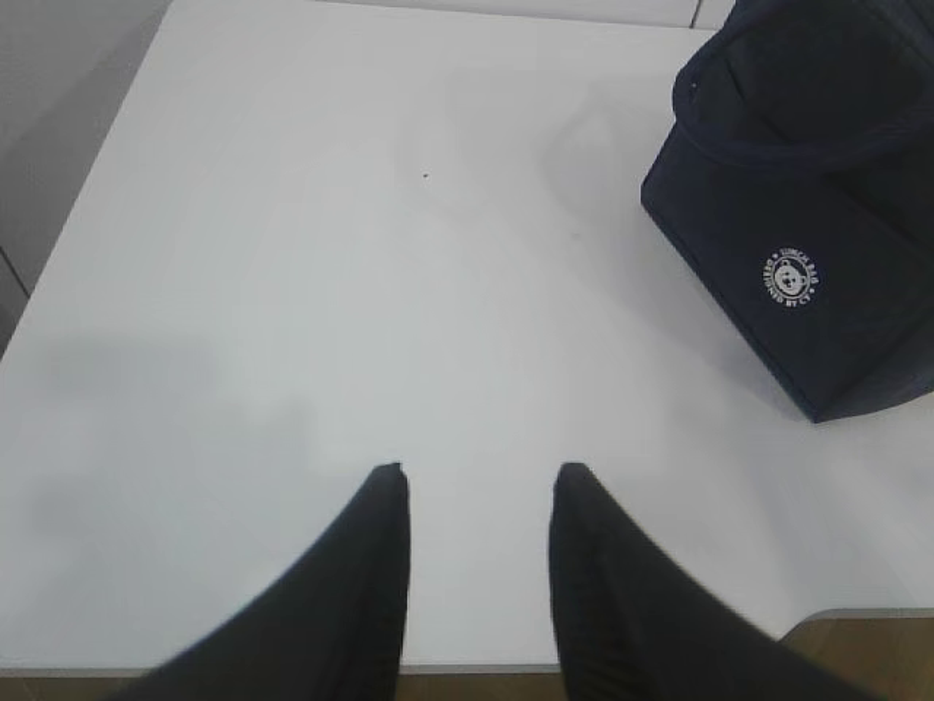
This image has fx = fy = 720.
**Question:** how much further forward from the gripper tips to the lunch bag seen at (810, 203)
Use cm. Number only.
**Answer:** 28.7

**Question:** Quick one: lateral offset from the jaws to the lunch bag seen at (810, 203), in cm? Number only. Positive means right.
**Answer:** 18.0

